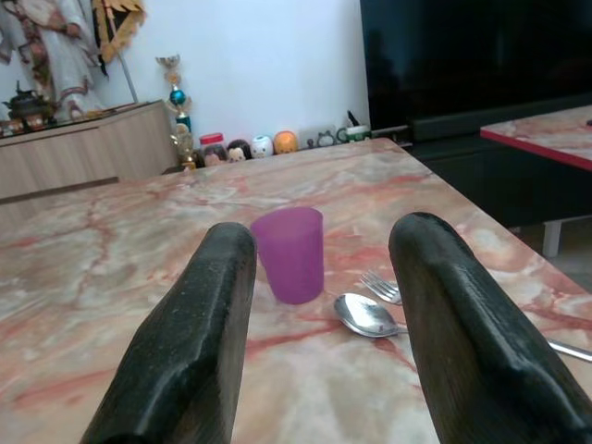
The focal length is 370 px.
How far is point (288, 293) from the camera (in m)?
0.376
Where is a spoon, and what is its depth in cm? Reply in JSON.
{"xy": [365, 315], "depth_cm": 32.0}
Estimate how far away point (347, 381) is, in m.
0.284
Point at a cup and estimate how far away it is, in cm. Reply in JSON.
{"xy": [289, 252], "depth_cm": 34.6}
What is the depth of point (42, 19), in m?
1.244
